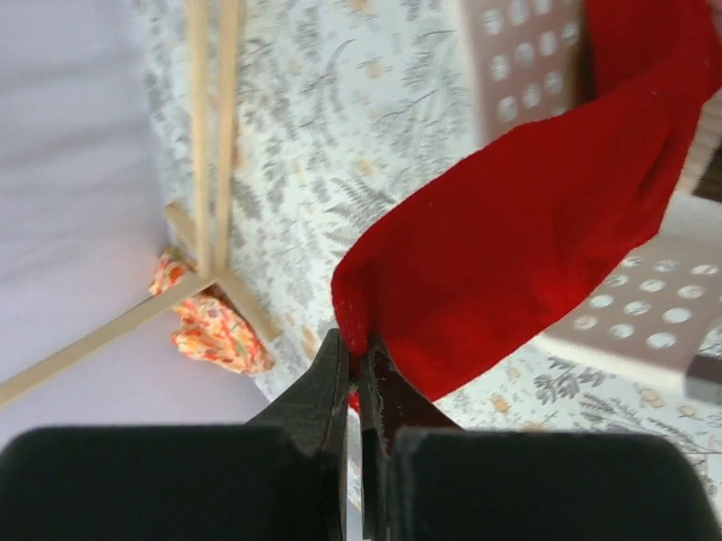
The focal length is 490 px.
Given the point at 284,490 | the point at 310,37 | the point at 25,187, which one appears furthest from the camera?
the point at 25,187

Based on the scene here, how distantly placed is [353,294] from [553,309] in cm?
7.3

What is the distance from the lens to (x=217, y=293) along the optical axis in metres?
0.827

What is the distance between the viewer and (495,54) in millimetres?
167

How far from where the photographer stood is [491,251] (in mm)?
152

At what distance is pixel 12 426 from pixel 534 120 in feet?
3.575

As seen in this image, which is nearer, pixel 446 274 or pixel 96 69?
pixel 446 274

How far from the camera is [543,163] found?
15.2cm

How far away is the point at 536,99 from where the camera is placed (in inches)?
7.21

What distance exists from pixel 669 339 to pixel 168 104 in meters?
0.585

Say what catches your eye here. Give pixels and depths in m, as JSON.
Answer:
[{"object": "red sock", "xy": [520, 225], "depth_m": 0.154}]

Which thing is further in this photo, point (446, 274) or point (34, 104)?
point (34, 104)

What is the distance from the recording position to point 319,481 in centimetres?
4.8

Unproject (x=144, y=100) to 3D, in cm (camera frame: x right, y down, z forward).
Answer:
(-29.3, -23.0, 65.9)

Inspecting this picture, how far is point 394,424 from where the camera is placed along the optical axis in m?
0.075

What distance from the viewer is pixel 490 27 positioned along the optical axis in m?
0.164

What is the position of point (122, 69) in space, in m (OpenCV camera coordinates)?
(-0.298, -0.252, 0.606)

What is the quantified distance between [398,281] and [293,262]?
1.380 feet
